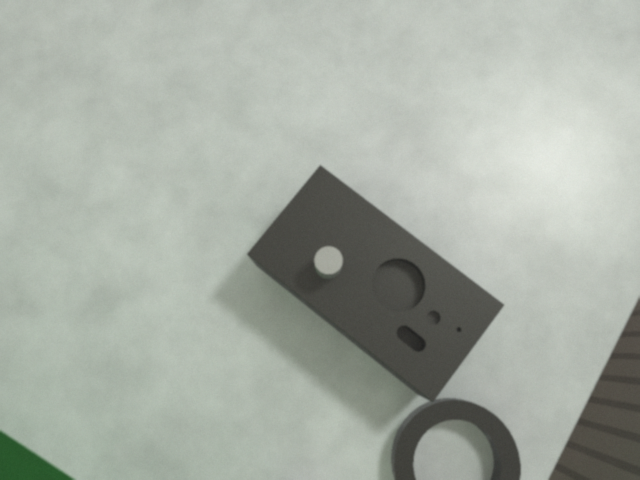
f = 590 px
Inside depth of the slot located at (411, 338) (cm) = 2.1
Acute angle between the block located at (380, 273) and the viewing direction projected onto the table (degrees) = 50
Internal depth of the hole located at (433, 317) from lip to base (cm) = 0.7
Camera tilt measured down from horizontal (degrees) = 80
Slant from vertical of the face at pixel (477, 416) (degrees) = 90
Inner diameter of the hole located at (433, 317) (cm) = 1.2
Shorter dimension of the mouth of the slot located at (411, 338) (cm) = 1.3
